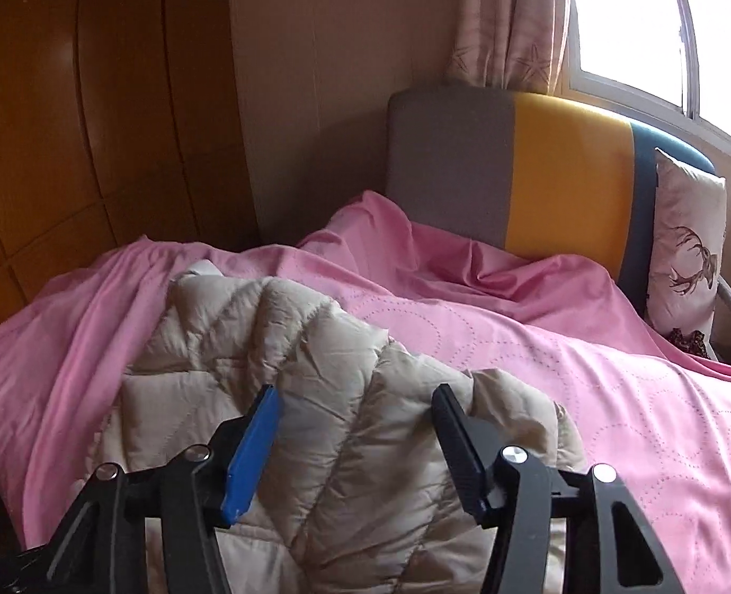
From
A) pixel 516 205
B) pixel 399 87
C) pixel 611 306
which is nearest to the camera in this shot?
pixel 611 306

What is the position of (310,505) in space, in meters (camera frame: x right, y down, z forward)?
(-0.022, 0.085, 0.114)

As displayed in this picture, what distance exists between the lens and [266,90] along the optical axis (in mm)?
1219

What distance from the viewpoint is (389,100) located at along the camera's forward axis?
0.912 metres

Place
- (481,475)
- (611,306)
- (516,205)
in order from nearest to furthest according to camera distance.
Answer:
(481,475) < (611,306) < (516,205)

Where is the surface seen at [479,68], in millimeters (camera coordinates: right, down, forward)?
(378, -753, 840)

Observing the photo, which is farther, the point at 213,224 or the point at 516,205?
the point at 213,224

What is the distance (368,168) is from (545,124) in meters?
0.713

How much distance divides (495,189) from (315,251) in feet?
1.757

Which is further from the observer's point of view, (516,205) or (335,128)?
(335,128)

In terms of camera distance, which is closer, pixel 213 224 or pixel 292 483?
pixel 292 483

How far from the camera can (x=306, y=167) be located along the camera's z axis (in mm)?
1360

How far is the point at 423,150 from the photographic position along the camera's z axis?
0.889 m

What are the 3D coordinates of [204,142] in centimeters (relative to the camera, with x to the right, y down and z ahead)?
(-69.6, -68.7, 120.3)

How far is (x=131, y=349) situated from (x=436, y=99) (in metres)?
0.974

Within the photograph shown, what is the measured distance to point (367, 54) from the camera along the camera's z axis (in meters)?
0.992

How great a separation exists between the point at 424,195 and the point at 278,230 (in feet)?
2.966

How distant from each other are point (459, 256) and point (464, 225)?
0.339 feet

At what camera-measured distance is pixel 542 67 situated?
0.755 m

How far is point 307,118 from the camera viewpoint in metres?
1.236

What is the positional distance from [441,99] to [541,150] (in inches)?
12.76

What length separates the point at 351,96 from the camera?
1113 millimetres

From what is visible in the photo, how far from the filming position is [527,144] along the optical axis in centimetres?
76.4
